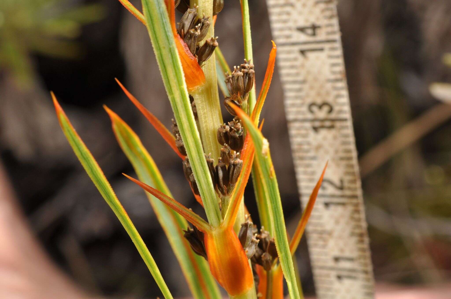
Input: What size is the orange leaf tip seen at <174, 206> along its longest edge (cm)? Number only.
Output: 1.3
